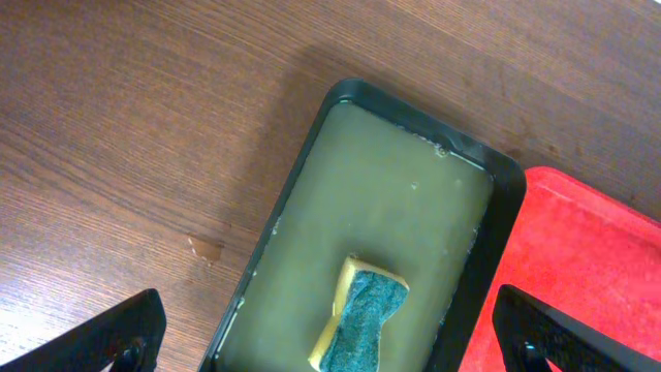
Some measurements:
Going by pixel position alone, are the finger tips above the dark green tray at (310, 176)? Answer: No
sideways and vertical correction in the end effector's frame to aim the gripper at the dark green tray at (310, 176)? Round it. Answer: 0.02 m left and 0.05 m down
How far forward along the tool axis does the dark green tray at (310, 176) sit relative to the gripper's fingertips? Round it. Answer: About 0.20 m
